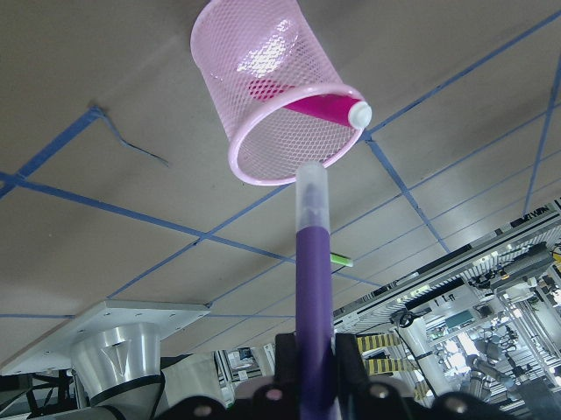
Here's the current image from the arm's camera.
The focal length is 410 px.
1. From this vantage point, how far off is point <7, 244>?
That's 39 centimetres.
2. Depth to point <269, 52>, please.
Point <269, 52> sits about 23 centimetres away.
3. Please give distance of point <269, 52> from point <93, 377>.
Around 63 centimetres, point to point.
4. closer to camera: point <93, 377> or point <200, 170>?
The closer one is point <200, 170>.
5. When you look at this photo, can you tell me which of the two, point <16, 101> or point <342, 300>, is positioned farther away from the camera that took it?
Point <342, 300> is deeper.
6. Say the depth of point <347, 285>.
Somewhere near 115 centimetres.
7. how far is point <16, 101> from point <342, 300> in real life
Somewhere around 118 centimetres.
